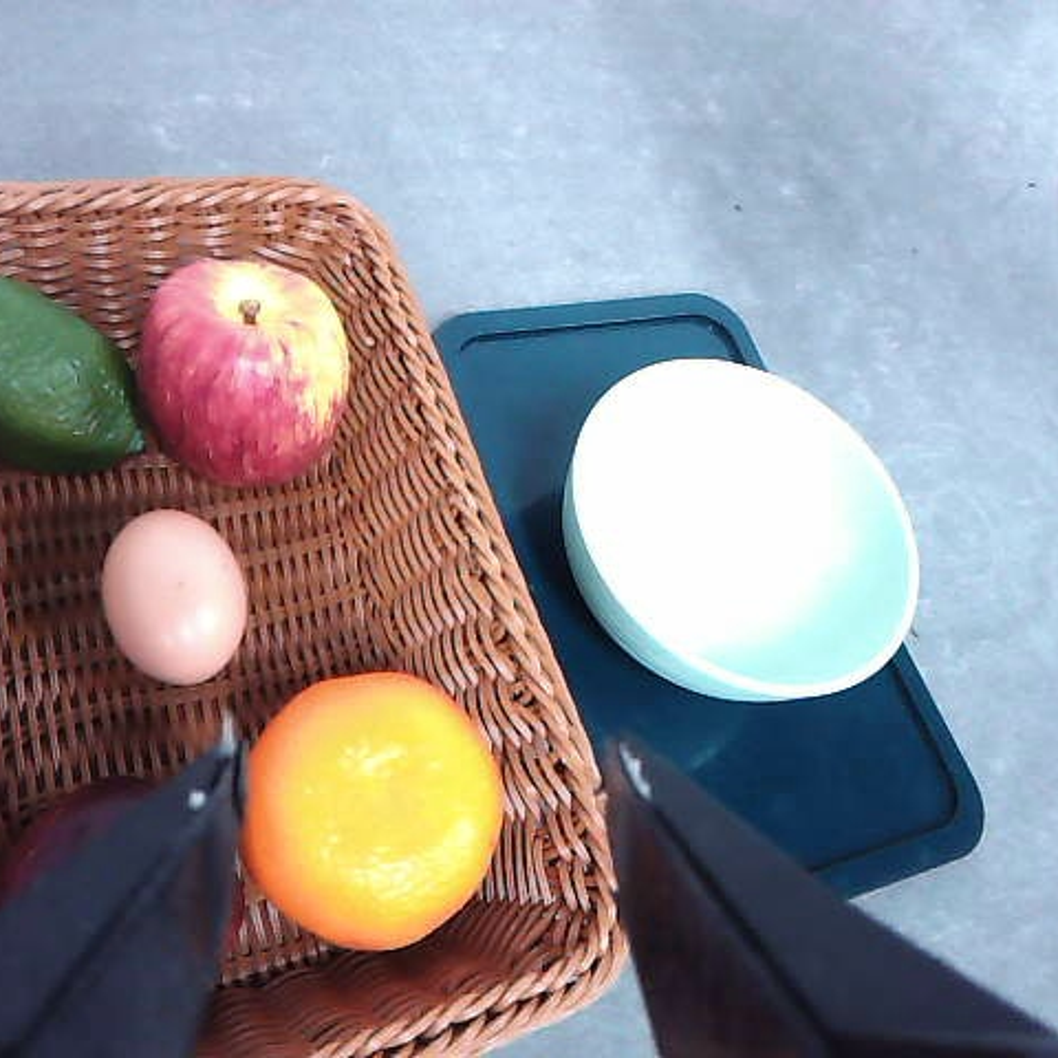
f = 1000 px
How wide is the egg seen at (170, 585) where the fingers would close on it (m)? 0.044 metres
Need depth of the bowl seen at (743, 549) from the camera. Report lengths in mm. 423 millimetres
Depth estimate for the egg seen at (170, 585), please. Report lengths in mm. 307 millimetres
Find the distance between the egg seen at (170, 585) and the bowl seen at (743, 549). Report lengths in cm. 24.1 centimetres
